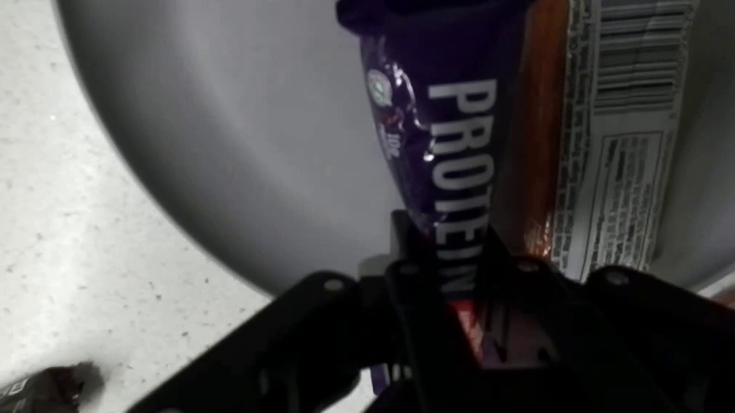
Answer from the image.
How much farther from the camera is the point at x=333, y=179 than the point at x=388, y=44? 3.0 inches
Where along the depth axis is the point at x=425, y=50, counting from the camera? 4.4 inches
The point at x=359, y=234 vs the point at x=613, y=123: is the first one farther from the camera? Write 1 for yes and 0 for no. 1
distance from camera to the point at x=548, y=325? 4.0 inches
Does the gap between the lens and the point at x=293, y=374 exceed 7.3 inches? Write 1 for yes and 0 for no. 0
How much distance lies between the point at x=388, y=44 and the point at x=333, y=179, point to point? 3.2 inches
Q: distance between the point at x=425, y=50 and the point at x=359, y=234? 3.8 inches
